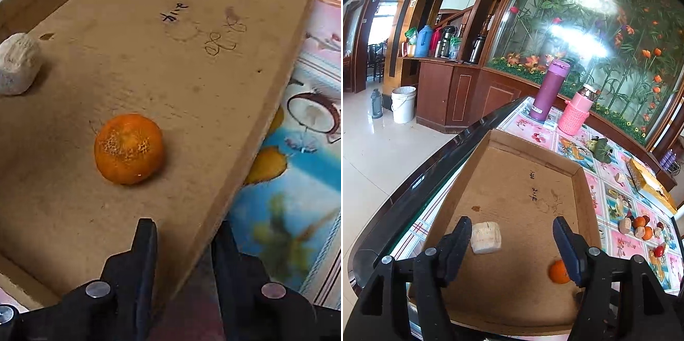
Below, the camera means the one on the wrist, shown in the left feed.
Operator: Which is closest to the camera between the orange at [129, 148] and the pale beige chunk at [14, 64]?
Robot: The orange is closest.
Operator: Planning a pinch grasp: is the orange at [129, 148] narrower than the 20 millimeters finger gap? Answer yes or no.
Robot: No.
